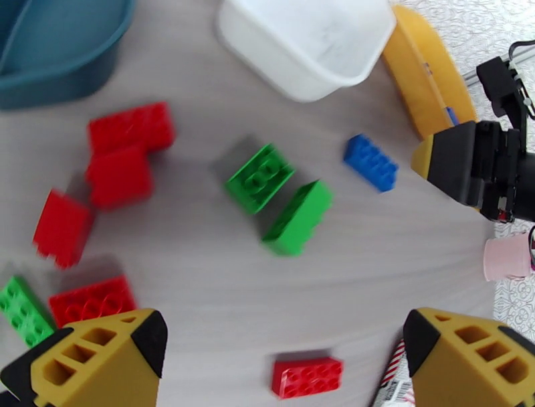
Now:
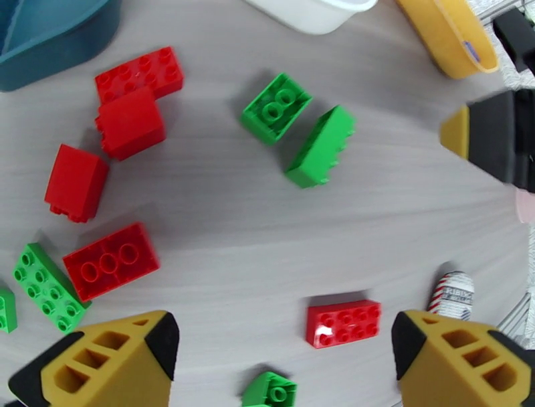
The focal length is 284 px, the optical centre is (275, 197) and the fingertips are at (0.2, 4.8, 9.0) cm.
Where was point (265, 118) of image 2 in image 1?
[249, 187]
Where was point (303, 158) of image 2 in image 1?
[282, 229]
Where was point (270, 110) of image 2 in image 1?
[254, 179]
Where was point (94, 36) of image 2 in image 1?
[90, 76]
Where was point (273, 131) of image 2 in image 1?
[256, 201]
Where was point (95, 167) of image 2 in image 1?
[84, 219]
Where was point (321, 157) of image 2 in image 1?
[298, 229]
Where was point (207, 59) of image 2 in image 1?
[198, 118]
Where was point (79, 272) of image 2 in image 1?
[63, 314]
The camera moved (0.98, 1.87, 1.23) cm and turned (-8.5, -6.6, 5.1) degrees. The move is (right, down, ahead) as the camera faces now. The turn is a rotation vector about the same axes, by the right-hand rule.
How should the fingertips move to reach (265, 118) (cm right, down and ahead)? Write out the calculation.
Match in image 1: (249, 187)
Lens distortion: small, but the shift is too small to rely on once the turn is undone
Depth by eye ≈ 19.5 cm
Right of the camera ≈ -0.7 cm
Down from the camera ≈ -5.6 cm
From the fingertips = (right, down, depth) - fingertips = (-0.7, -5.6, 19.5) - (0.2, 4.8, 9.0) = (-0.9, -10.4, 10.5) cm
Would closing now pinch that exact spot? no
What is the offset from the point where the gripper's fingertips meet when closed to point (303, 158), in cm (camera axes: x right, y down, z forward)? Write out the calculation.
Match in image 1: (282, 229)
Lens distortion: small
Without the rotation = (282, 229) rotated by (8.5, 6.6, -5.1) degrees = (316, 185)
Parallax in y = 185 - 158 = 27 px
Pixels from centre = 185 - 197 = -12 px
Depth = (focal length · move down - pixels from centre · move ahead) / parallax = (284 · 1.87 - (-12) · 1.23) / 27 = (531.08 - (-14.76)) / 27 = 545.84 / 27 = 20.2 cm
Right of the camera = (x - centre x) · depth / focal length = (303 - 275) · 20.2 / 284 = 2.0 cm
Down from the camera = (y - centre y) · depth / focal length = (158 - 197) · 20.2 / 284 = -2.8 cm
From the fingertips = (right, down, depth) - fingertips = (2.0, -2.8, 20.2) - (0.2, 4.8, 9.0) = (1.8, -7.6, 11.2) cm
Would closing now pinch that exact spot? no
